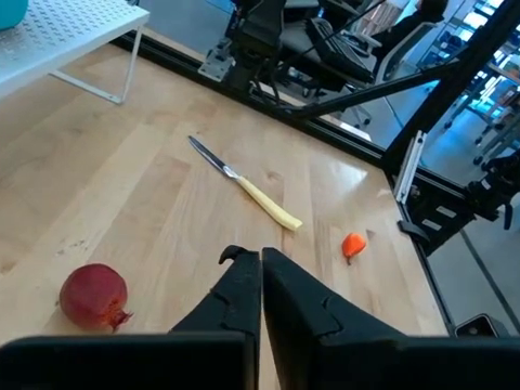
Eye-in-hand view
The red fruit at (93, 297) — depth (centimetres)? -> Looks like 24.2 centimetres.
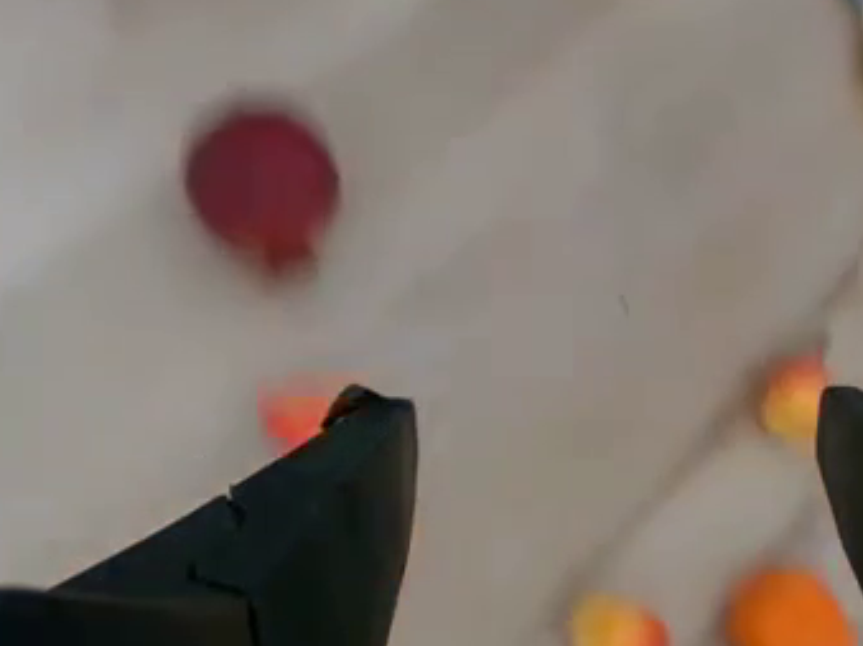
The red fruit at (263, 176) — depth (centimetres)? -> Looks like 22.6 centimetres.
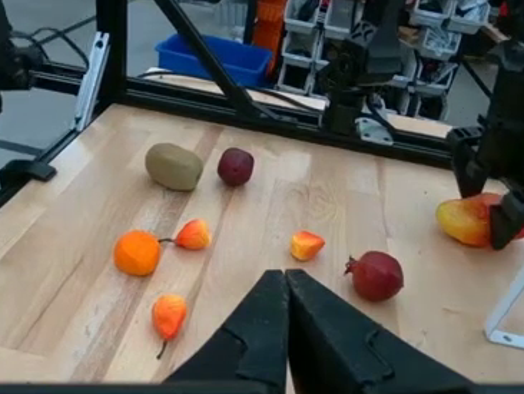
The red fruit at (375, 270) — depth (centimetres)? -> Looks like 43.6 centimetres.
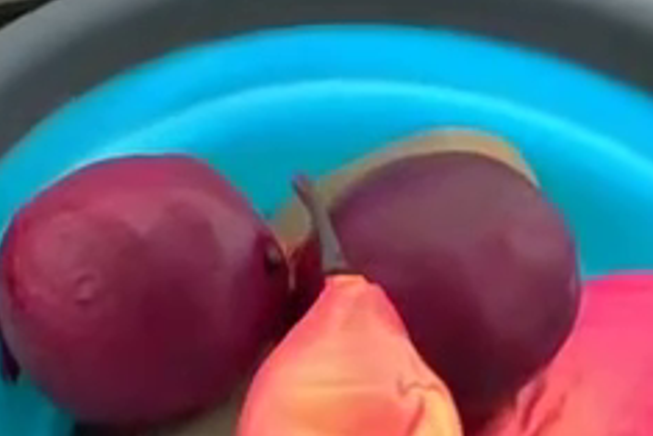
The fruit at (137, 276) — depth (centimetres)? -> Looks like 13.8 centimetres.
